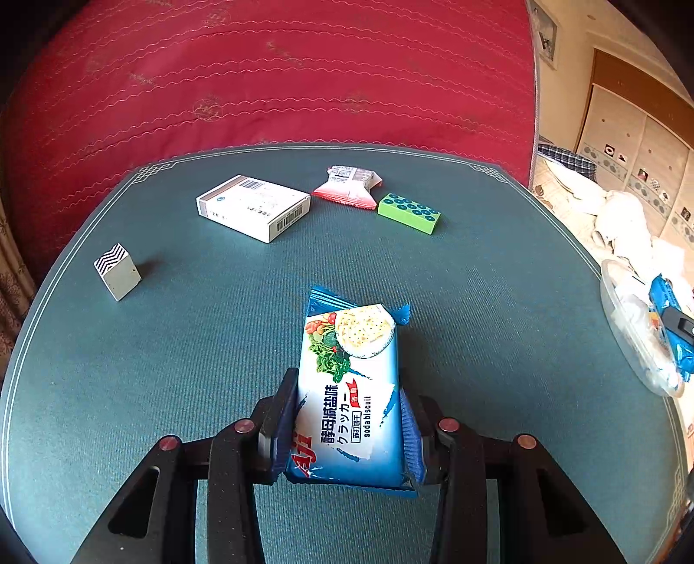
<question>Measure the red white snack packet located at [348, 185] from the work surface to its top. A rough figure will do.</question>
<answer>3 cm</answer>
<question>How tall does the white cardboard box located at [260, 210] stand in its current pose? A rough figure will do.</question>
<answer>2 cm</answer>
